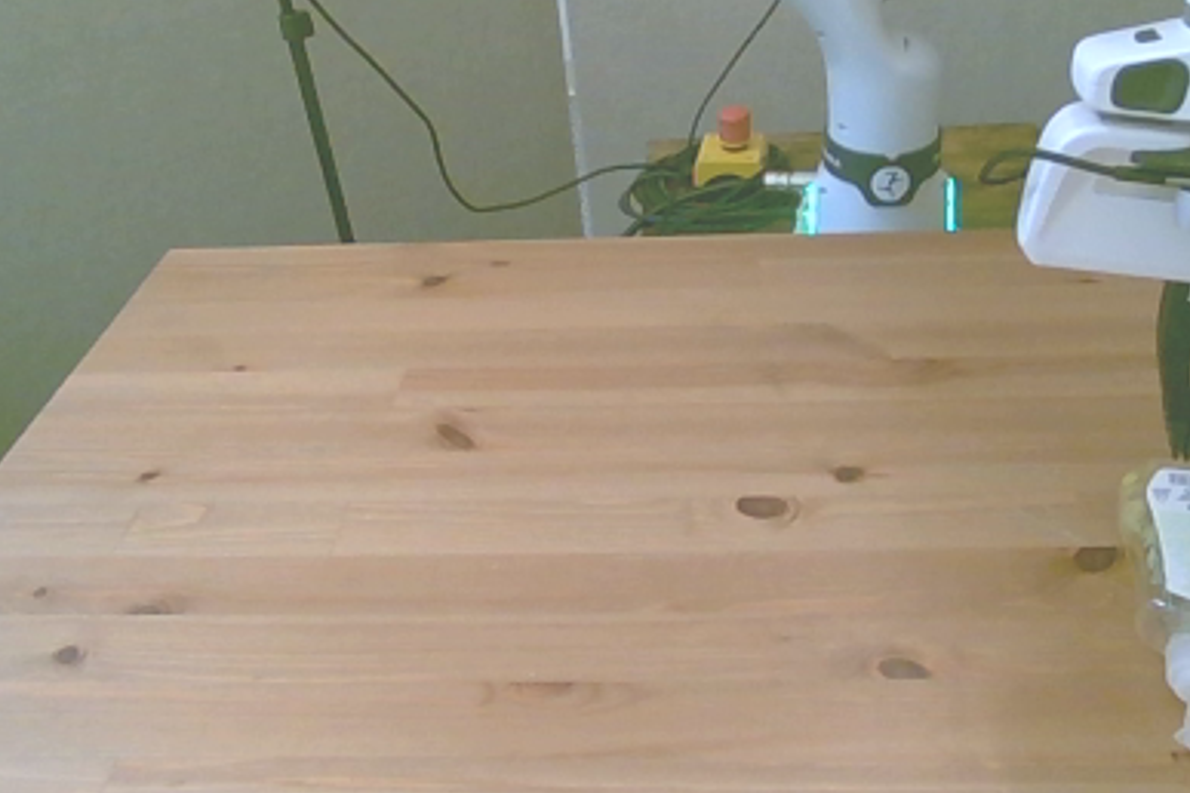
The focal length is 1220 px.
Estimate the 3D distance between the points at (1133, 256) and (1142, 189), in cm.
3.2
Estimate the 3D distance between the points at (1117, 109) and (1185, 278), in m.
0.098
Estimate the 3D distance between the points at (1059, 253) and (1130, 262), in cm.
3.3
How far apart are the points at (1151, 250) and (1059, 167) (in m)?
0.061
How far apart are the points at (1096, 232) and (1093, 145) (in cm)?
4.3
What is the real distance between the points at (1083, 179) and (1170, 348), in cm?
10.3
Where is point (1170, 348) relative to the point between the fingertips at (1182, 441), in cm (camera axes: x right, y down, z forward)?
-1.6, -4.8, -2.5
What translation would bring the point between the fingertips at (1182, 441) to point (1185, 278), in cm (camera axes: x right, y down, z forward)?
-1.6, -8.1, -4.6
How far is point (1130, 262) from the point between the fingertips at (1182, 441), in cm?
11.2
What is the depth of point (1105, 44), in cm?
56.1
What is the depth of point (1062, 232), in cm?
56.9
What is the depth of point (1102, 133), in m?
0.539
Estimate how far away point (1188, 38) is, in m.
0.530
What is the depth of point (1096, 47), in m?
0.559
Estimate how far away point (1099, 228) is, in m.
0.565
